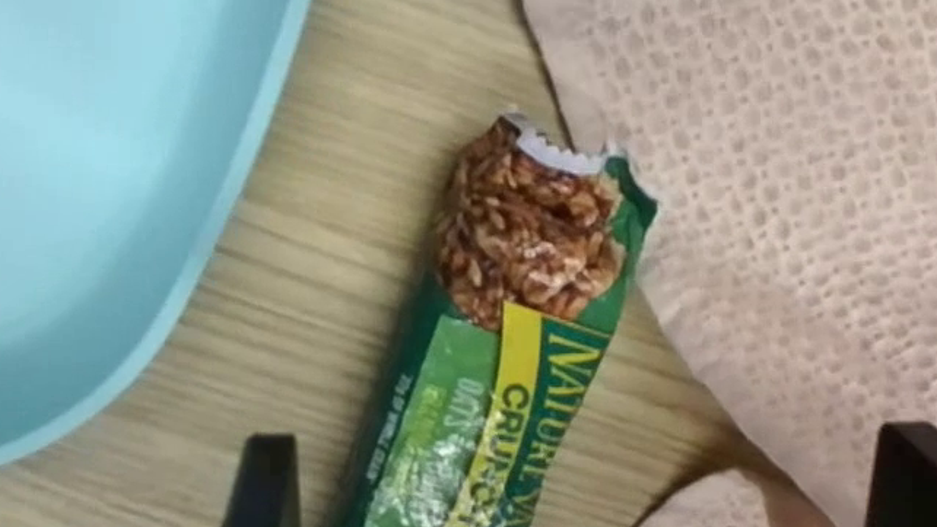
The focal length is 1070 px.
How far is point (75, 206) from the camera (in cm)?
21.6
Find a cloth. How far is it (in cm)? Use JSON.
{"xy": [936, 64], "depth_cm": 22.3}
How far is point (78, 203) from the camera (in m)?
0.22
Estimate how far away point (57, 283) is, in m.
0.22
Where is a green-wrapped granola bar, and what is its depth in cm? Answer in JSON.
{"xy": [546, 213], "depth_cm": 20.8}
